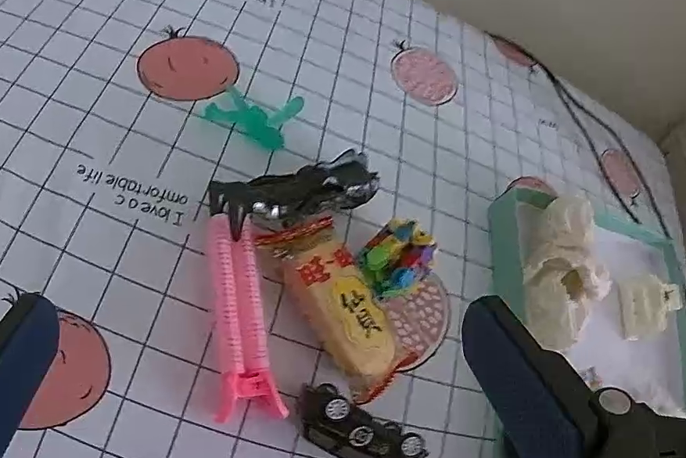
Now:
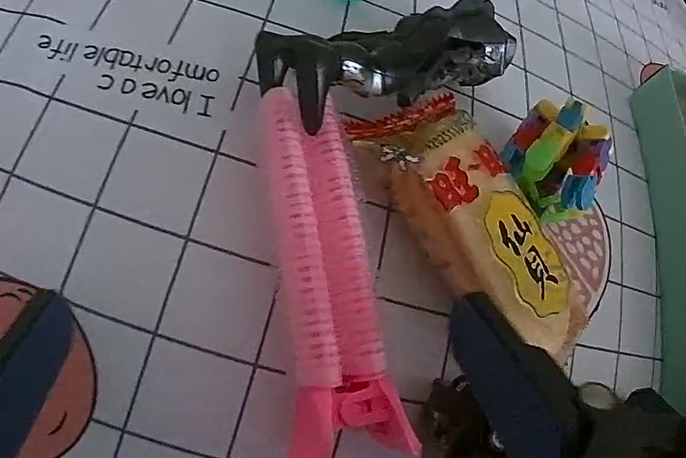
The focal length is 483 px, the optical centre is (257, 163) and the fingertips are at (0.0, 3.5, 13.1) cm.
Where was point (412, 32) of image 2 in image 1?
[303, 179]
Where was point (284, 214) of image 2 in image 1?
[218, 283]
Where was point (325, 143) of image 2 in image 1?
[242, 246]
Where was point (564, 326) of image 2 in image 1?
[387, 357]
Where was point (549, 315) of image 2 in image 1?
[372, 348]
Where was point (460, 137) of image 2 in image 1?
[325, 244]
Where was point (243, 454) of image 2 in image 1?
[191, 415]
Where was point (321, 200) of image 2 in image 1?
[238, 276]
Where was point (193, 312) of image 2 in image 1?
[167, 335]
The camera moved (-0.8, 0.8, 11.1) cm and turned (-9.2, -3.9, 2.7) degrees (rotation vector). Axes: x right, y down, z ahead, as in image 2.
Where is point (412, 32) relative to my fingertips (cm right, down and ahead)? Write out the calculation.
Match in image 1: (303, 179)
Lens distortion: too large to triangulate
Estimated depth ≈ 15.0 cm
Right of the camera ≈ 5.1 cm
Down from the camera ≈ -4.3 cm
Offset = (right, down, depth) - fingertips = (5.1, -4.3, 15.0) - (0.0, 3.5, 13.1) = (5.1, -7.8, 1.9) cm
Between the fingers? no
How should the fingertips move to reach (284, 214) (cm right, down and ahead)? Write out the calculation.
Match in image 1: (218, 283)
Lens distortion: small
Without the rotation = (218, 283) rotated by (9.2, 3.9, -2.7) degrees = (255, 204)
Shift in x = 255 - 284 = -29 px
Pixels from centre = 255 - 257 = -2 px
Depth = (focal length * move right - pixels from centre * move ahead) / shift = (483 * (-0.8) - (-2) * 11.1) / (-29) = (-386.4 - (-22.2)) / (-29) = -364.2 / (-29) = 12.6 cm
Right of the camera = (x - centre x) * depth / focal length = (284 - 257) * 12.6 / 483 = 0.7 cm
Down from the camera = (y - centre y) * depth / focal length = (214 - 163) * 12.6 / 483 = 1.3 cm
Offset = (right, down, depth) - fingertips = (0.7, 1.3, 12.6) - (0.0, 3.5, 13.1) = (0.7, -2.2, -0.5) cm
Between the fingers? no
